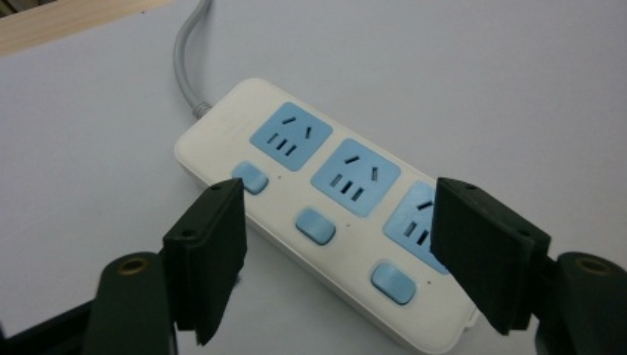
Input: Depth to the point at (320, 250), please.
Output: 14.5cm.
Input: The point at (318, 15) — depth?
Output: 26.4cm.
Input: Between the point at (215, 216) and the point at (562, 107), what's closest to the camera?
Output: The point at (215, 216).
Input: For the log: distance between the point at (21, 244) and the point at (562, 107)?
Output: 34.7cm.
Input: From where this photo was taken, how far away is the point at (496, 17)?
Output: 25.5cm.
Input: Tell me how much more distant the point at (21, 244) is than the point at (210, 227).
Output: 10.9cm.
